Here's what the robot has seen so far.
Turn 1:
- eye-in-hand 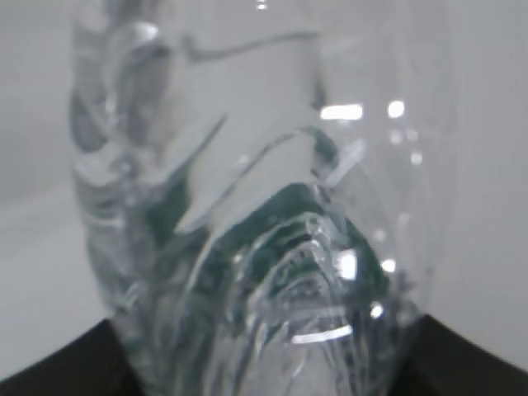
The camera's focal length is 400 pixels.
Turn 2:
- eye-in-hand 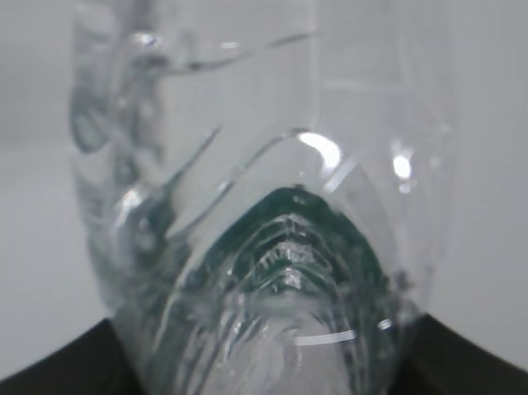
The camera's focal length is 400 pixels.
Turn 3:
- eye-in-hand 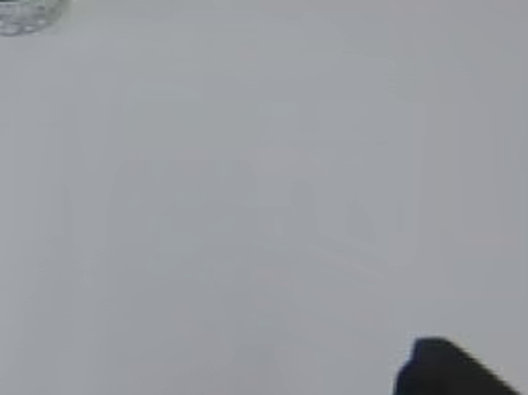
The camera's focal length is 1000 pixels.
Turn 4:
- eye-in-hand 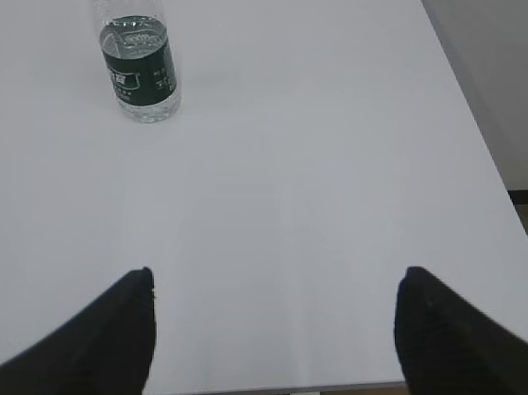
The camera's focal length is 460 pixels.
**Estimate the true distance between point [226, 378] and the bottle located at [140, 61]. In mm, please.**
About 241 millimeters

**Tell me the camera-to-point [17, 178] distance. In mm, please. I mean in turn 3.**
About 400 millimeters

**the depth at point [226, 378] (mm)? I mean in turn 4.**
About 302 millimeters

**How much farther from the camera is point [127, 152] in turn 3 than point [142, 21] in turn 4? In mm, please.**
63 millimeters

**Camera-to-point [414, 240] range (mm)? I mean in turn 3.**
About 410 millimeters

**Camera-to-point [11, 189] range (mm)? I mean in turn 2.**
About 322 millimeters

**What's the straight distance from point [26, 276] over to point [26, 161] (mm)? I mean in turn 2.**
About 107 millimeters

